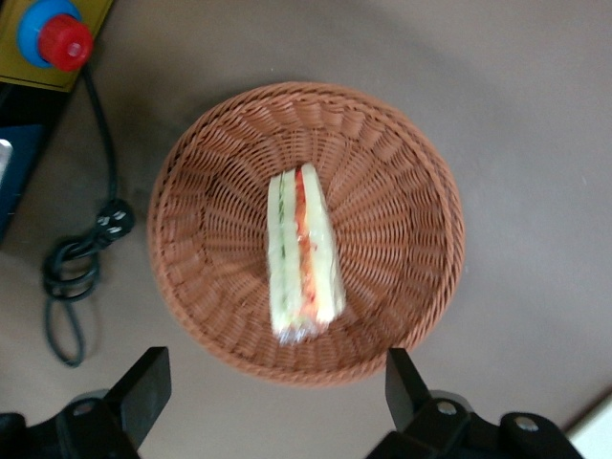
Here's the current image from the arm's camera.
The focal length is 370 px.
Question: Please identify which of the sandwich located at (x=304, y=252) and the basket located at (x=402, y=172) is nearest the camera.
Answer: The sandwich.

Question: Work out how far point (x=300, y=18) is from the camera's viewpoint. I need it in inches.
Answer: 13.4 inches.

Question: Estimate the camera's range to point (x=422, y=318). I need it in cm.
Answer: 35.2 centimeters.

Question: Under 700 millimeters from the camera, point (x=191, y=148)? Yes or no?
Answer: Yes.

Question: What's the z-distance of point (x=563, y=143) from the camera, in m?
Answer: 0.354 meters.

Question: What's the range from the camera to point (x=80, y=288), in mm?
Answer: 421 millimeters.

